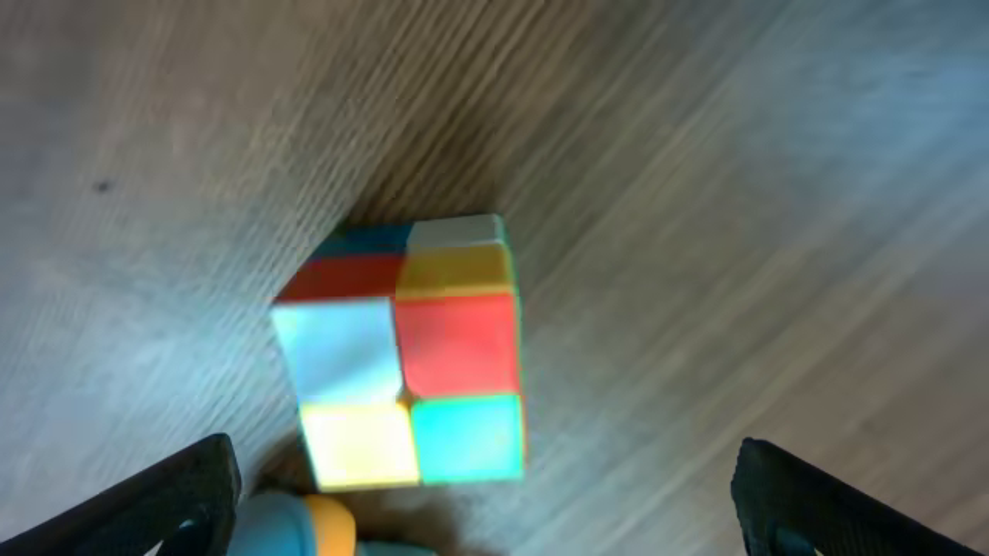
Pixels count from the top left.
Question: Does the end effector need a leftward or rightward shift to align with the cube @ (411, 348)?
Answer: left

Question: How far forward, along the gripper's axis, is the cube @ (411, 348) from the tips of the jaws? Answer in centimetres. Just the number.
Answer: 1.6

